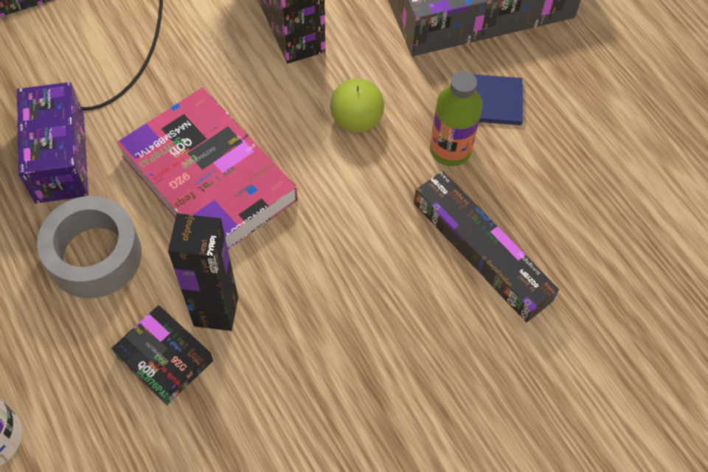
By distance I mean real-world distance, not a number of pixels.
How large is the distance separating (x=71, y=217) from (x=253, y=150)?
23.4 cm

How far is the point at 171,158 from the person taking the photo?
119.3 cm

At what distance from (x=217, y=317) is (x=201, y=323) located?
1.28 inches

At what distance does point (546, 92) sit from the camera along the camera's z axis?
1.290 metres

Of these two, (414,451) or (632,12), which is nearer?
(414,451)

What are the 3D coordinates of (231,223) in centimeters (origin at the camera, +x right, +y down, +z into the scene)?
(-14.6, -1.5, 115.2)

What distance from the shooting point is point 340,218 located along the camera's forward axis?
1.196 m

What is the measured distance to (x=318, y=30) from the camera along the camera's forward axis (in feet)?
4.161

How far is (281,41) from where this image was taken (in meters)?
1.290

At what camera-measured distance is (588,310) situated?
1.144m

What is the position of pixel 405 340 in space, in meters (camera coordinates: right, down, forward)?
(0.061, 0.122, 1.122)

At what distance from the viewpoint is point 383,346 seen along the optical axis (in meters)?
1.119

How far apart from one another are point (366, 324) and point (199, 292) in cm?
21.0

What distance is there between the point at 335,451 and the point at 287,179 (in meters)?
0.336

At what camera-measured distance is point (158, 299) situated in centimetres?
114.1

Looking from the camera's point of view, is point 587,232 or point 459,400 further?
point 587,232

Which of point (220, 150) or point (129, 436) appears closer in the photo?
point (129, 436)
